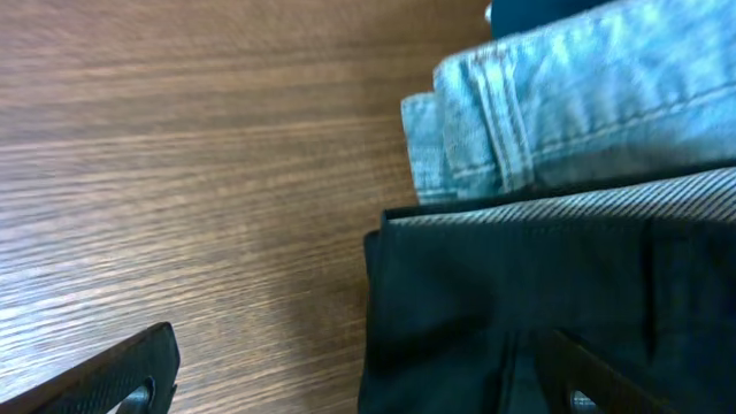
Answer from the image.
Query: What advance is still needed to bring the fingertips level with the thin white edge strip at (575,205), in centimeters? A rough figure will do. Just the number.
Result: 4
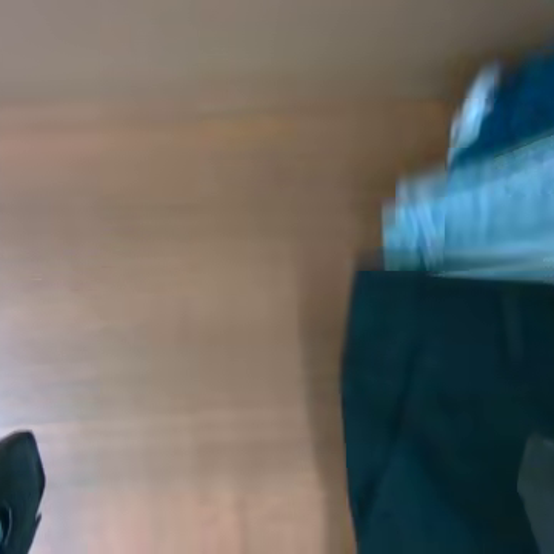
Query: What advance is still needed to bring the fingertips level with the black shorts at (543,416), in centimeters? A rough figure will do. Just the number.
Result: 15
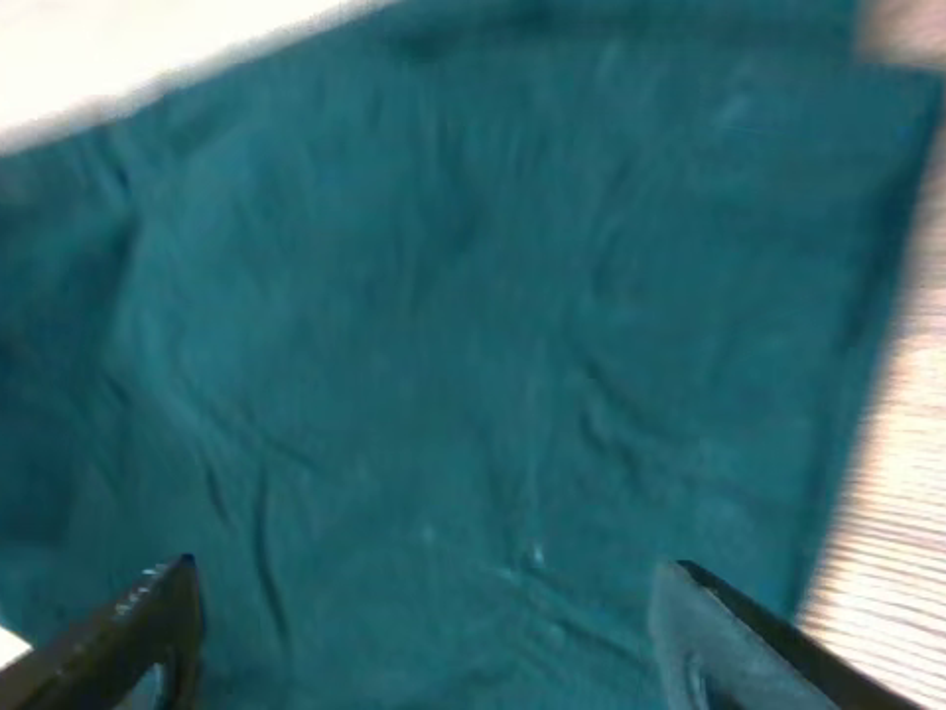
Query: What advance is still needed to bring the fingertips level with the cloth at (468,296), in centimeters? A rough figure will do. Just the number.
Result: 13
